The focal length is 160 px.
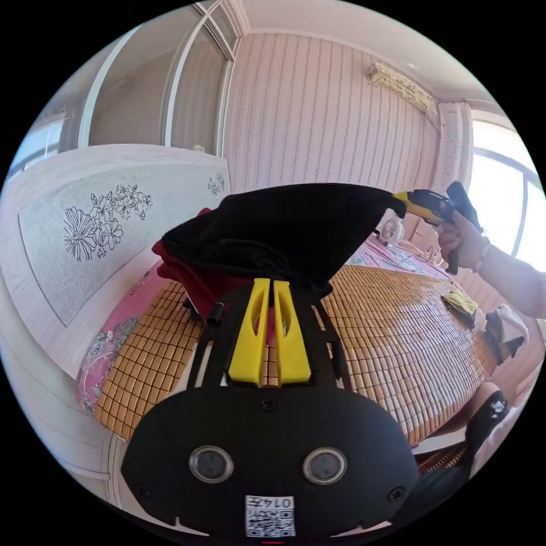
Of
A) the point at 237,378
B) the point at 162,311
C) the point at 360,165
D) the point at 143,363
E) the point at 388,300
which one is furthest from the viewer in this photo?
the point at 360,165

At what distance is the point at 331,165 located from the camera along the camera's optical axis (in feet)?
4.297

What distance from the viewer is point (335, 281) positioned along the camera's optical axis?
63.5 cm

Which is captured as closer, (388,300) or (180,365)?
(180,365)

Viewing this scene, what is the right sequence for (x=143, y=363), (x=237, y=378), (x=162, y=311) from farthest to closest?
(x=162, y=311) > (x=143, y=363) > (x=237, y=378)

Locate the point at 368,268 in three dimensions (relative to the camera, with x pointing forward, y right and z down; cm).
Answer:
(78.4, 51.0, -5.9)

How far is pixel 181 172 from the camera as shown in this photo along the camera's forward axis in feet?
2.093

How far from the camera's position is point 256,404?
0.151 feet

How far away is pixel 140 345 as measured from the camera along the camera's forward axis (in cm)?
30.3

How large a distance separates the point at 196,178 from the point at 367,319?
1.118 m

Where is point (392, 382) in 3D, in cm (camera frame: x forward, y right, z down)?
(29.3, 30.1, 26.6)

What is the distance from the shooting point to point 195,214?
0.838 m

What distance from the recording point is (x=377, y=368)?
0.330 m

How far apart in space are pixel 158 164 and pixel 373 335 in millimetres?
1049

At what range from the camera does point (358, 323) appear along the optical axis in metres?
0.460

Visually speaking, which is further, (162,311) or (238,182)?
(238,182)

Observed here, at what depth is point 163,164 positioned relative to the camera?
1.633ft

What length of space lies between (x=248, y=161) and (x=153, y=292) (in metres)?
1.378

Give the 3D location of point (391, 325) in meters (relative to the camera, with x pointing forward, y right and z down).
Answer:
(0.460, 0.405, 0.163)

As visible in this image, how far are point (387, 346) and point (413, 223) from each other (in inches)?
85.80

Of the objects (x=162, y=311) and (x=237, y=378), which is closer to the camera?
(x=237, y=378)

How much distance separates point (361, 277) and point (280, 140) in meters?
1.365

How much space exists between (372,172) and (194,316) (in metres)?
2.034
